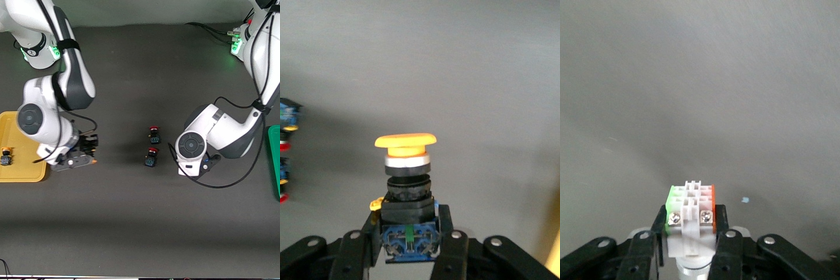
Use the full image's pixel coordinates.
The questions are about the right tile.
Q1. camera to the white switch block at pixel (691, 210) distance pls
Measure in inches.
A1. 5.2

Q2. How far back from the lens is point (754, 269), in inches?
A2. 4.1

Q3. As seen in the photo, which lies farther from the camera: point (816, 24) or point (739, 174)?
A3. point (739, 174)

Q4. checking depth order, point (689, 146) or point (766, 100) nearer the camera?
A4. point (766, 100)

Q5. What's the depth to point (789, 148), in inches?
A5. 8.2

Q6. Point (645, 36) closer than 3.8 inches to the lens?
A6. no

